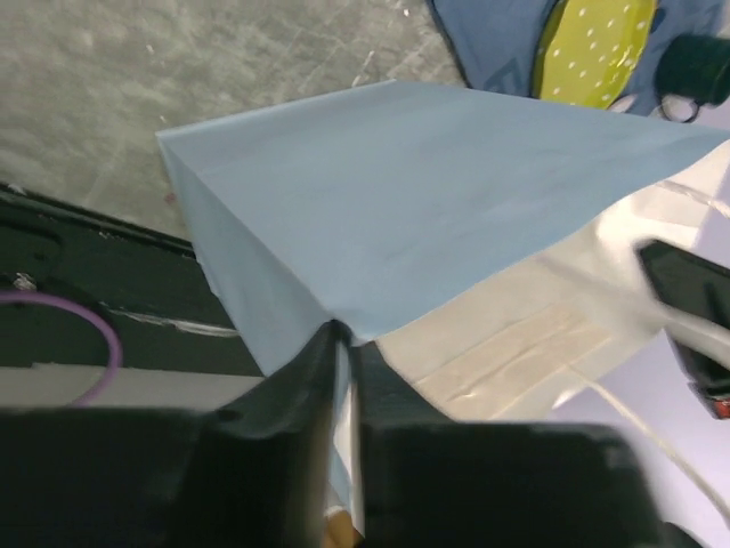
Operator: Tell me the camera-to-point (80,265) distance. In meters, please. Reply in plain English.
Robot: Its depth is about 0.328m.
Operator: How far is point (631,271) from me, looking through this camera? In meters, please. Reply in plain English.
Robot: Around 0.266m.
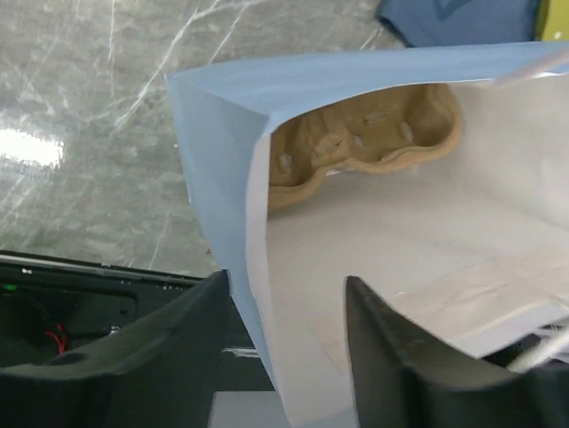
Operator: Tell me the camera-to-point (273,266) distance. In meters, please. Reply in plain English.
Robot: Its depth is about 0.245m.
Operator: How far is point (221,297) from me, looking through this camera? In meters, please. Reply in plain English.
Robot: Around 0.140m.
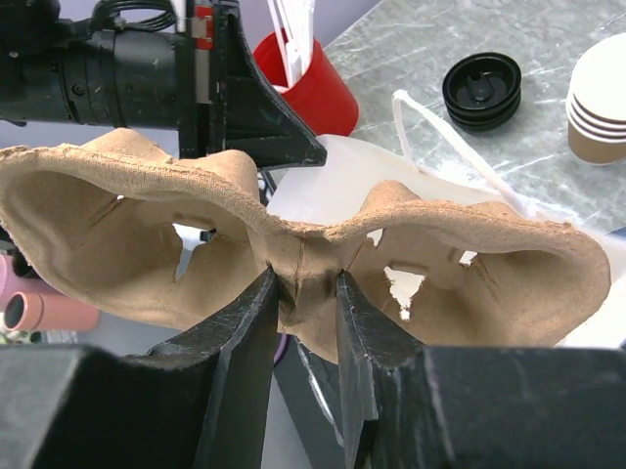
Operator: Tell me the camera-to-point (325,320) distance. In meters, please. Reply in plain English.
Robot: Its depth is about 0.166m.
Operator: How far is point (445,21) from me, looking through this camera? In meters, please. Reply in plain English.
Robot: Around 0.580m.
